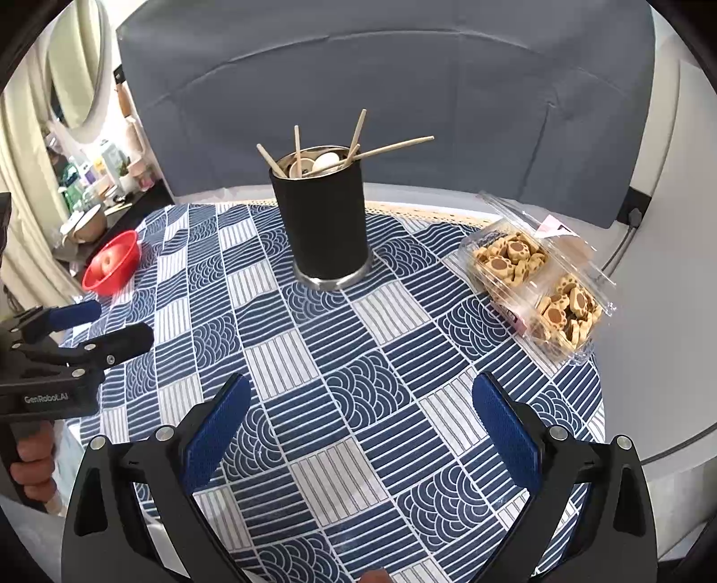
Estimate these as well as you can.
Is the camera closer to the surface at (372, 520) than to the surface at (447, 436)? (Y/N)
Y
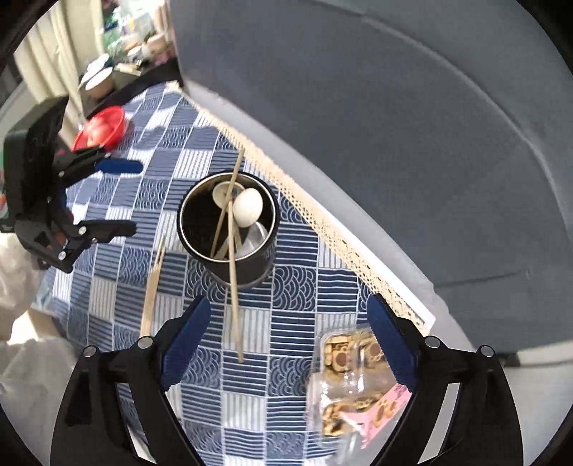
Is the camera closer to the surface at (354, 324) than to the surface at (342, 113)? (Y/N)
N
